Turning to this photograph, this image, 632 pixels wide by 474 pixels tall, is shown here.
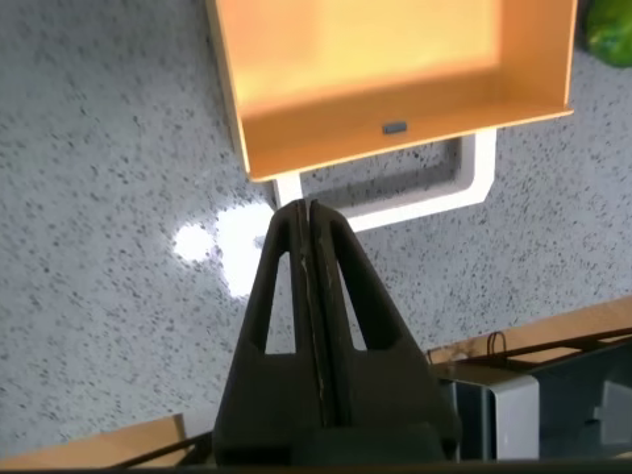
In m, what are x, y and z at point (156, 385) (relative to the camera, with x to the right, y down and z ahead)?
(-0.122, 0.113, 0.312)

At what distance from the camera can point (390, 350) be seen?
0.081 m

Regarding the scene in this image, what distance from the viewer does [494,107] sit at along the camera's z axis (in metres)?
0.291

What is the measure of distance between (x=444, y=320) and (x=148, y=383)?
24.6cm

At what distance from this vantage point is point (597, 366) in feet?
1.592

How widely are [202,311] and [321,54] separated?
0.634 ft

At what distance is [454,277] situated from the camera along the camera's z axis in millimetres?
360

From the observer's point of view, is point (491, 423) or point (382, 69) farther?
point (491, 423)

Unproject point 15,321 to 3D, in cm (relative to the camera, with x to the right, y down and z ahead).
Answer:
(-20.2, 5.7, 26.5)

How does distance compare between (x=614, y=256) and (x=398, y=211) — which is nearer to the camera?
(x=398, y=211)

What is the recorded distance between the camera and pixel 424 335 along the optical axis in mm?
371

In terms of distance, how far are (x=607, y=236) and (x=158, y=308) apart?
1.249 ft

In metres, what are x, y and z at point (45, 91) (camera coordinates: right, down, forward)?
(-0.156, -0.084, 0.229)

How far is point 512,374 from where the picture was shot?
469mm

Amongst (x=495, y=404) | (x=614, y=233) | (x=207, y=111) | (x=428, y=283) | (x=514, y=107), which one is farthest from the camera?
(x=495, y=404)

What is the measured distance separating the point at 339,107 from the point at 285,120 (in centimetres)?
3.7

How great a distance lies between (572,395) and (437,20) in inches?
16.43

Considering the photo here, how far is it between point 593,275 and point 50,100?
0.451 m

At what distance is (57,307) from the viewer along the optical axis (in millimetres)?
270

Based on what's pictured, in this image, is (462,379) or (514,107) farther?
(462,379)

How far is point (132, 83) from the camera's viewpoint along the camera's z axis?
0.794ft

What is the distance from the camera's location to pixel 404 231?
33.2 cm

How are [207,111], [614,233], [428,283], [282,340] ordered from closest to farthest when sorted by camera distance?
[207,111] < [282,340] < [428,283] < [614,233]
